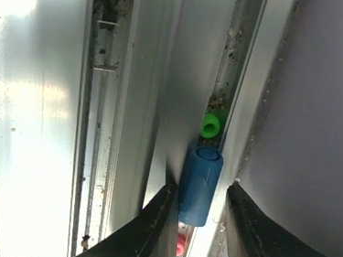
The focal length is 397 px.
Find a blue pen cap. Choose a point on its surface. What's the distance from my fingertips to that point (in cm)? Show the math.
Where the fingertips would meet: at (202, 192), depth ≈ 14.9 cm
Blue pen cap: at (200, 184), depth ≈ 14.0 cm
Forward = object depth − fingertip depth = 14.0 − 14.9 = -0.9 cm
Right of the fingertips ≈ 0.0 cm
Down from the fingertips ≈ -0.4 cm
Distance = √(forward² + right² + down²) = √((-0.9)² + 0.0² + (-0.4)²) = 1.0 cm
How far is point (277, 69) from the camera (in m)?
0.132
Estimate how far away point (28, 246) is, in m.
0.117
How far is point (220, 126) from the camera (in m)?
0.147
